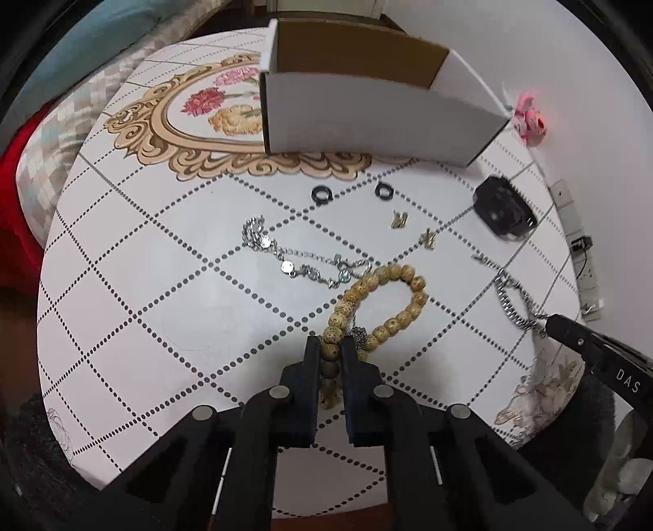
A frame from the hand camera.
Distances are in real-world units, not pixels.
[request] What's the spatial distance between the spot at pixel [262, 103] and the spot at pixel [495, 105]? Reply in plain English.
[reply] I'd say 6.9 in.
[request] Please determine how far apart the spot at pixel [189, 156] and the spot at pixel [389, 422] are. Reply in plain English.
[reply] Best guess: 8.1 in.
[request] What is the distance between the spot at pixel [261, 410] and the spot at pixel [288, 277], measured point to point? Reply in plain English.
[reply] It's about 3.5 in.
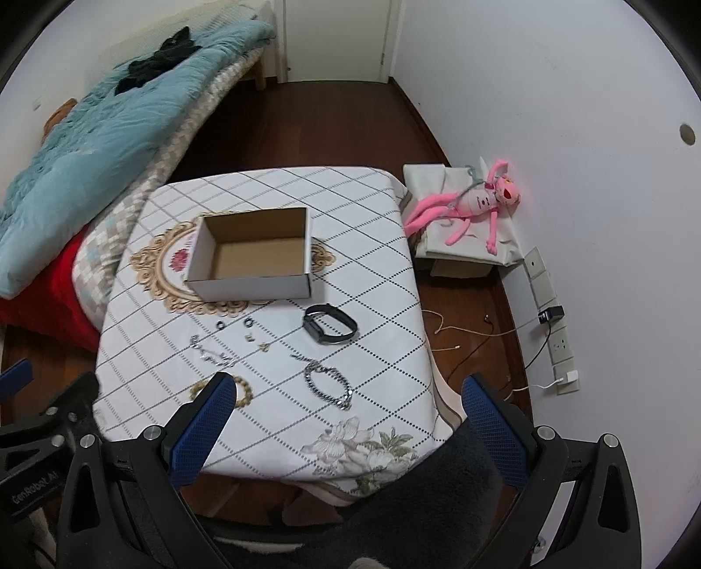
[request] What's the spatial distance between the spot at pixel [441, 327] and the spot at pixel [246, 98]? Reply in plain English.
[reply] I'd say 81.8 in.
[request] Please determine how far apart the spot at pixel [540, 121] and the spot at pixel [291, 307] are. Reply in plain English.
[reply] Best guess: 33.1 in.
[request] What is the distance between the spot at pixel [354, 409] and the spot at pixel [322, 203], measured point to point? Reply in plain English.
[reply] It's about 14.3 in.
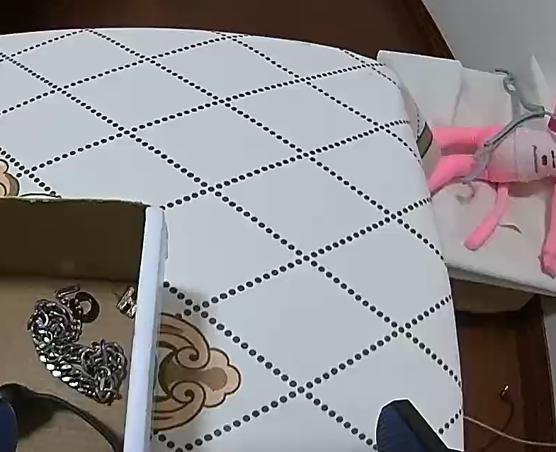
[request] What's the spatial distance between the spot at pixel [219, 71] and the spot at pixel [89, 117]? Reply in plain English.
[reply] I'd say 3.6 in.
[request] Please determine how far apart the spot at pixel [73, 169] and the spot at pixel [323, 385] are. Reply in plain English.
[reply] Best guess: 6.9 in.
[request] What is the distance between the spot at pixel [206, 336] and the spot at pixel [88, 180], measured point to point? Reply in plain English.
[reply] It's about 4.2 in.
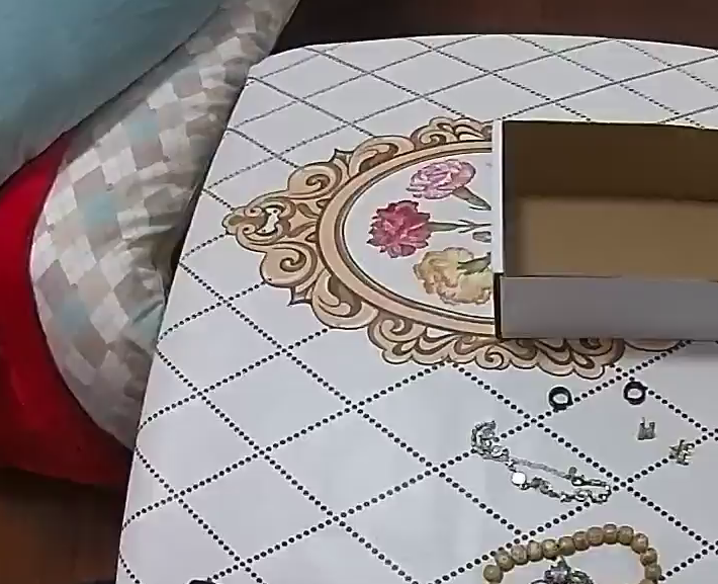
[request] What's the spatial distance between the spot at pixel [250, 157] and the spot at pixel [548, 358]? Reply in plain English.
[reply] I'd say 11.5 in.
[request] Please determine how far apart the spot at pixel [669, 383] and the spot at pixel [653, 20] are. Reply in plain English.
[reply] Best guess: 46.7 in.
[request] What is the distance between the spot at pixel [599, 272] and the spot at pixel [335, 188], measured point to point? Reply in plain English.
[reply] It's about 7.9 in.
